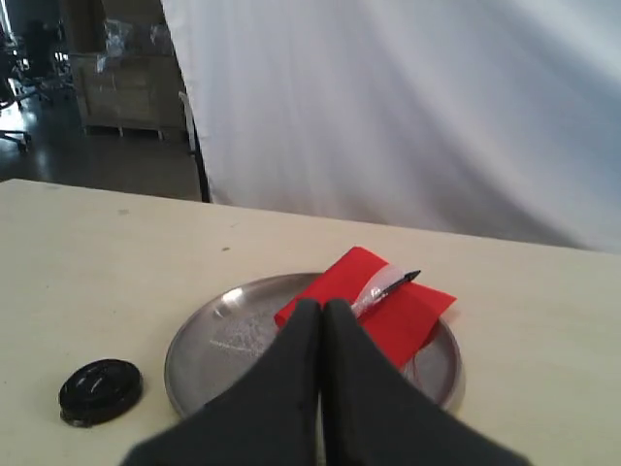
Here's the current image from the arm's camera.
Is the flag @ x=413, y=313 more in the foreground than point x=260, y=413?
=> No.
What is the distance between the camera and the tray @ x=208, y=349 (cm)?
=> 45.4 centimetres.
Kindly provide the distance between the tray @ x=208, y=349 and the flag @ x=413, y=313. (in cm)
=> It's about 20.2 centimetres.
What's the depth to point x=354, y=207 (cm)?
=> I'd estimate 118.2 centimetres.
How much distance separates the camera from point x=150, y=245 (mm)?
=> 685 millimetres or so.
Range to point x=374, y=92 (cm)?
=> Looks like 106.1 centimetres.
